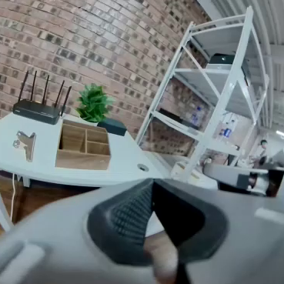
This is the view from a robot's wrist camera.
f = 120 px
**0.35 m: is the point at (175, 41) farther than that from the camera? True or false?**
true

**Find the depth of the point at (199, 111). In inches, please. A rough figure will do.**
about 37 in

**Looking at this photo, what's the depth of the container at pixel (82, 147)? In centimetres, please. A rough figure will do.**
about 43 cm

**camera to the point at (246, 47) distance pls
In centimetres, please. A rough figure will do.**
about 35 cm

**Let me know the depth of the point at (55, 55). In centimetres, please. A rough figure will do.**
about 52 cm

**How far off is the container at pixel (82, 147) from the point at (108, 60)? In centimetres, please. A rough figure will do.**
about 64 cm

